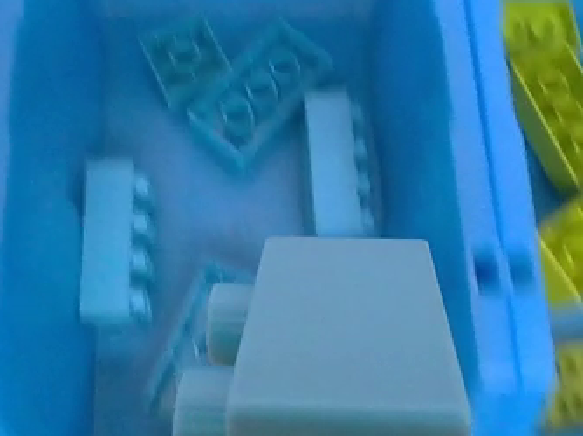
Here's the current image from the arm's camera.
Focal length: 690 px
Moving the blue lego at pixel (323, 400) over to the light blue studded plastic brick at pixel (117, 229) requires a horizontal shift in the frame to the left.
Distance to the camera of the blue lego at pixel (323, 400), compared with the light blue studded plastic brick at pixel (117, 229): closer.
